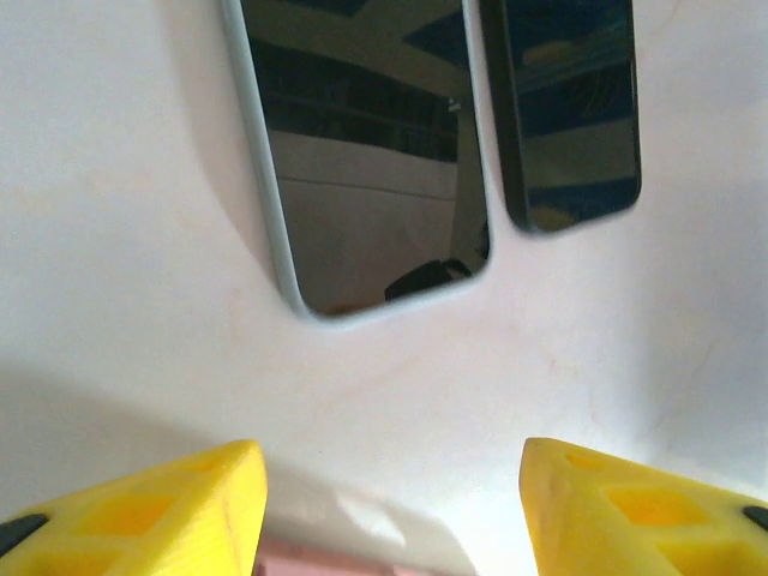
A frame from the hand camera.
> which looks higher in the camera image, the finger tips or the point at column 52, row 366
the point at column 52, row 366
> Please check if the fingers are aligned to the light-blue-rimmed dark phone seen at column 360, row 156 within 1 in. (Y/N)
N
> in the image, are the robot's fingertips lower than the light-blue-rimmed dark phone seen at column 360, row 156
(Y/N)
Y
